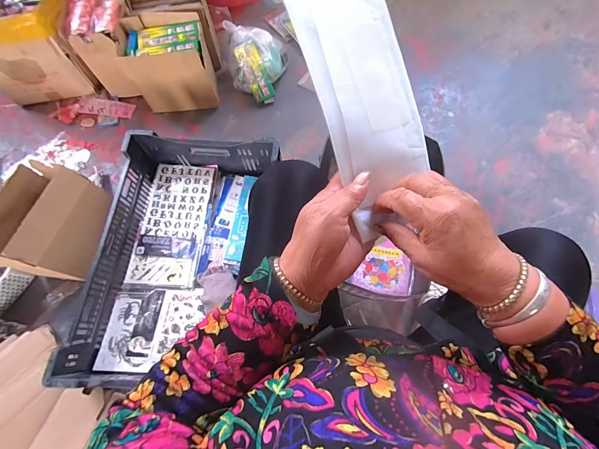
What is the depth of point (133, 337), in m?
0.714
